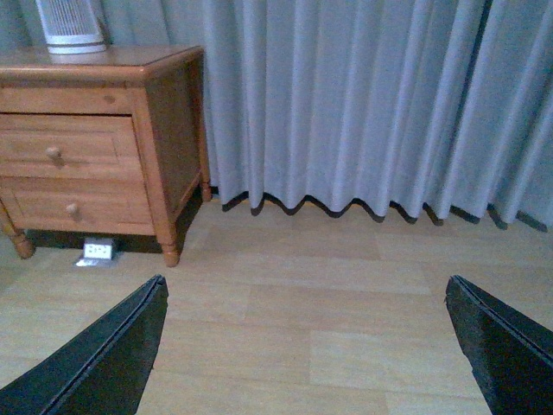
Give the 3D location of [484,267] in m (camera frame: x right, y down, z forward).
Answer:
(0.558, 0.151, 0.919)

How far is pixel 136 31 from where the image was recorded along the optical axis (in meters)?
0.935

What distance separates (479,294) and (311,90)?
958 millimetres

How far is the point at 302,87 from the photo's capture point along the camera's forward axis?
0.949 m

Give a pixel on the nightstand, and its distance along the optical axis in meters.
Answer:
(148,68), 0.643 meters

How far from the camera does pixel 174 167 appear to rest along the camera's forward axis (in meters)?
0.842

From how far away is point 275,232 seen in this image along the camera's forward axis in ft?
3.483

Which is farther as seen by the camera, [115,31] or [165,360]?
[115,31]

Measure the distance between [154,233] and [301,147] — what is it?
504 millimetres

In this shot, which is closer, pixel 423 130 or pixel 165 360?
pixel 165 360

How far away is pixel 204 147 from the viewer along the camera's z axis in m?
1.077

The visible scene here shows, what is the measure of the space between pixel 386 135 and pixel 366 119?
0.074m

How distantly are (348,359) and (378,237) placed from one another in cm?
44.1

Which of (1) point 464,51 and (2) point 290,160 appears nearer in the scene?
(1) point 464,51

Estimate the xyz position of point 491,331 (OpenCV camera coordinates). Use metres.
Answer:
(0.052, 0.029, 0.082)

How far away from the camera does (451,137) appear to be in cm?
100.3

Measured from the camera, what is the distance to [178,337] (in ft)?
2.421

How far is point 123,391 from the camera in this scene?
7.8 cm
